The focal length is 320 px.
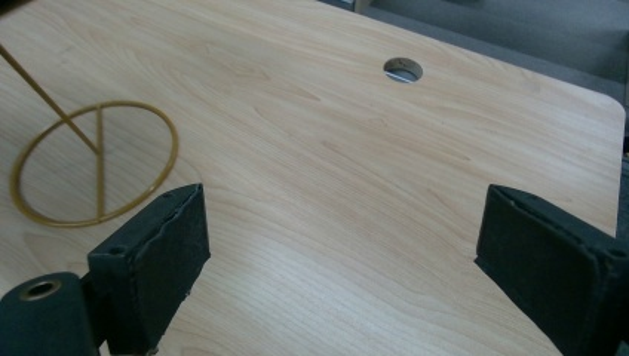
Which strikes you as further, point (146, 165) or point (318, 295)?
point (146, 165)

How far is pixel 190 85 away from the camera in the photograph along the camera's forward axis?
391mm

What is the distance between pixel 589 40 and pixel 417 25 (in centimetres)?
78.7

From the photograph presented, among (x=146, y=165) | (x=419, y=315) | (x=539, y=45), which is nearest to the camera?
(x=419, y=315)

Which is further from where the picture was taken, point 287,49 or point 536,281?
point 287,49

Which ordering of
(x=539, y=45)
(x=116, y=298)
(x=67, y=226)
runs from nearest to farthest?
(x=116, y=298) < (x=67, y=226) < (x=539, y=45)

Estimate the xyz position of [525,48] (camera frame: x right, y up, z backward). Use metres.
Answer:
(0.960, 0.587, -1.449)

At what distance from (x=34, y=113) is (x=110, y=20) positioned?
7.47 inches

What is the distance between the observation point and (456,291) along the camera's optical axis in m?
0.258

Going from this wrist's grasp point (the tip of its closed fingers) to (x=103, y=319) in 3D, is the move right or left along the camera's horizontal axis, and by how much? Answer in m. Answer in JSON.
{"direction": "left", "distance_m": 0.049}

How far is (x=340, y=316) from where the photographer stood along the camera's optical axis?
247 millimetres

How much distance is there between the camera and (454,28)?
152.4cm

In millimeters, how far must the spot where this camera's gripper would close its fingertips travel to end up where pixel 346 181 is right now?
204

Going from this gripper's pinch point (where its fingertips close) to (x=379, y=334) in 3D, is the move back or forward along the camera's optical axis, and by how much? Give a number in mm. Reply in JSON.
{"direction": "forward", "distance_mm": 128}

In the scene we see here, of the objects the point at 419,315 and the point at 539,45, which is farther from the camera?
the point at 539,45

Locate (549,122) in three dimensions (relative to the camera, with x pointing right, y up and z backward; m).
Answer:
(0.266, 0.062, -0.361)

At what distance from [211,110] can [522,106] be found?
0.361 meters

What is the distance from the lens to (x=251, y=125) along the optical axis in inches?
13.98

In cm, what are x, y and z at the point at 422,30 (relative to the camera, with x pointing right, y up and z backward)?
(51.0, 69.6, -151.5)

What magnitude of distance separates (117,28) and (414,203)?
1.533 feet

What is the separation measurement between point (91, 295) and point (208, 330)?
207 millimetres

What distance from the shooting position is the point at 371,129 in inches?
13.88

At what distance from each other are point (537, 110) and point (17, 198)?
1.806 feet

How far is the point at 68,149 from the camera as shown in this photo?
0.335m

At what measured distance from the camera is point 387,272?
0.875ft

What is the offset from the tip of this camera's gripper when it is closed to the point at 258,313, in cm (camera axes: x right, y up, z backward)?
(-5.1, -9.9, -13.6)

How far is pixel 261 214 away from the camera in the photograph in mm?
295
